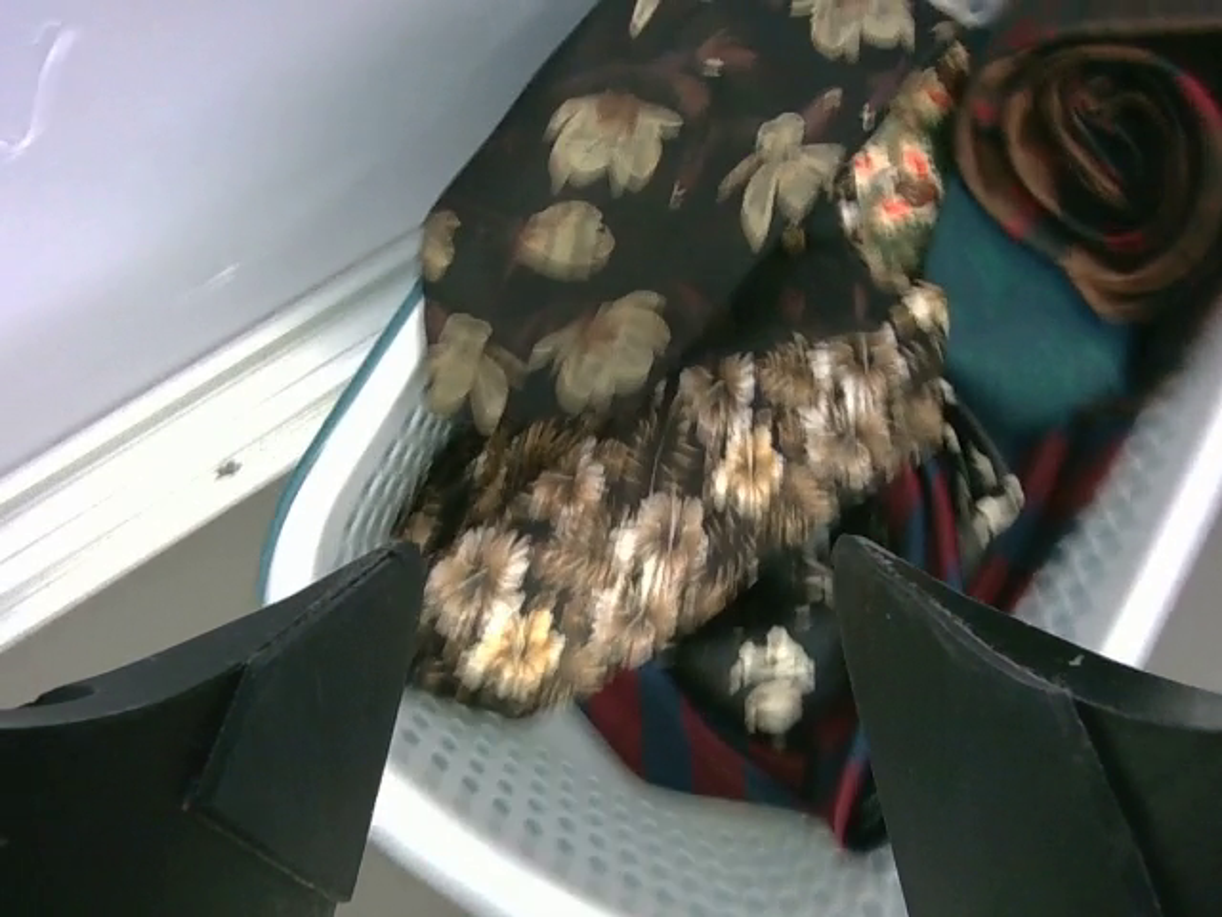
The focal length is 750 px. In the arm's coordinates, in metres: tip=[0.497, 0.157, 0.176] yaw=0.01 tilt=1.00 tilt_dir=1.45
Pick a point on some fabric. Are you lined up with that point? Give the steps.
Fabric: at (587, 533)
Spot straight below the gripper: (574, 553)
Offset right in the picture ≈ 0.003 m
Offset up in the picture ≈ 0.006 m
Picture right, in the arm's axes = (cos(yaw), sin(yaw)) = (cos(0.01), sin(0.01)) = (1.000, 0.010)
Picture up, in the arm's axes = (-sin(yaw), cos(yaw)) = (-0.010, 1.000)
Move = offset right · picture right + offset up · picture up = 0.003 · (1.000, 0.010) + 0.006 · (-0.010, 1.000) = (0.003, 0.006) m
Target = tip + move = (0.497, 0.157) + (0.003, 0.006) = (0.500, 0.163) m
Distance to move = √(0.003² + 0.006²) = 0.007 m
Lined up (within 0.02 m)? 0.007 < 0.02, so yes
